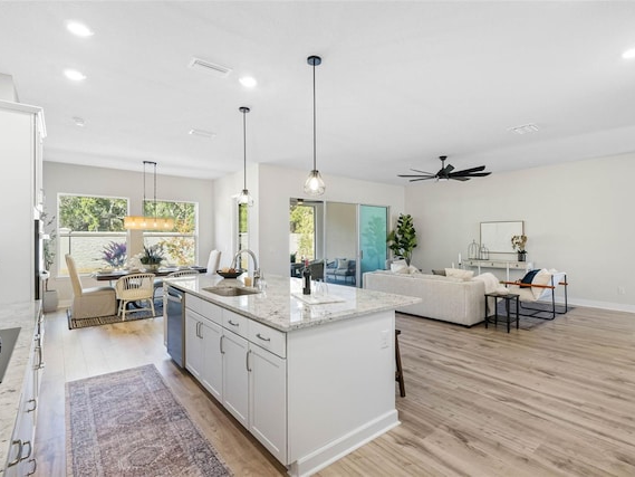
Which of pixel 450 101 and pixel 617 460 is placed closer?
pixel 617 460

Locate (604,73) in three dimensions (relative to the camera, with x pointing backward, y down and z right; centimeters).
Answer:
(-286, -145, 253)

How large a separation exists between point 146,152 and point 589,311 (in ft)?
27.0

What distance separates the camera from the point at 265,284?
10.7 ft

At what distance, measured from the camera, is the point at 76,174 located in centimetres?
686

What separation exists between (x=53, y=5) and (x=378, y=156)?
470 cm

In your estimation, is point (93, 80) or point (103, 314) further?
point (103, 314)

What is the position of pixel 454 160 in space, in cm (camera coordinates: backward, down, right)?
(-623, -147, 259)

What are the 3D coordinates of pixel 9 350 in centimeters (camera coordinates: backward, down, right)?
(-167, 53, -146)

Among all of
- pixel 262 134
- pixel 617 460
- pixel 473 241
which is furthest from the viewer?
pixel 473 241

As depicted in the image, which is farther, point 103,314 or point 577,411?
point 103,314

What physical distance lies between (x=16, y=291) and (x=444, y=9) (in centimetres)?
371

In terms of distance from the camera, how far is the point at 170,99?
3.56 meters

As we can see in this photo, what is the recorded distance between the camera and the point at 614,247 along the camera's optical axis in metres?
5.93

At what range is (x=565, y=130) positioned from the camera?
444cm

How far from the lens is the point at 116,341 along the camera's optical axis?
4544 mm

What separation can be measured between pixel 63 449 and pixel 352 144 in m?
4.61

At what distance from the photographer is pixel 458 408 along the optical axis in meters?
2.65

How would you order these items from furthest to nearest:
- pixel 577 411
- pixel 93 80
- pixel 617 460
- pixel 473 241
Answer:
1. pixel 473 241
2. pixel 93 80
3. pixel 577 411
4. pixel 617 460

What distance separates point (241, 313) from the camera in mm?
2283

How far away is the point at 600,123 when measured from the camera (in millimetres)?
4153

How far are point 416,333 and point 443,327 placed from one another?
0.53m

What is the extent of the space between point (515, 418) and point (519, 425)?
89mm
